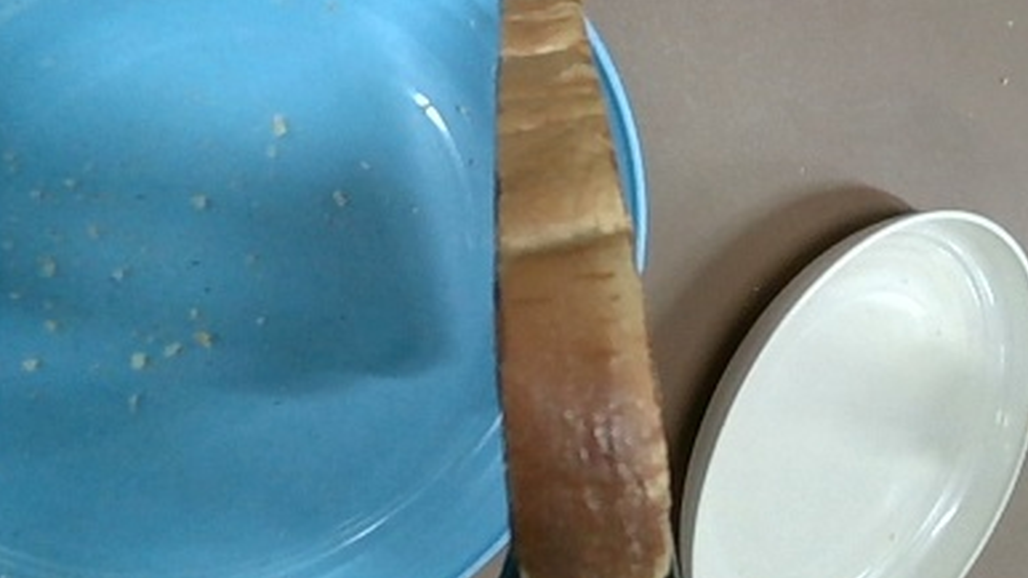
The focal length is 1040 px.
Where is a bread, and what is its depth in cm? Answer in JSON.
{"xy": [579, 387], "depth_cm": 11.4}
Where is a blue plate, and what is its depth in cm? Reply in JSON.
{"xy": [153, 400], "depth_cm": 23.6}
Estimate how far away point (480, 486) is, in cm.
28.5
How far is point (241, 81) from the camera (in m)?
0.232
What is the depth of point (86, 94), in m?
0.211
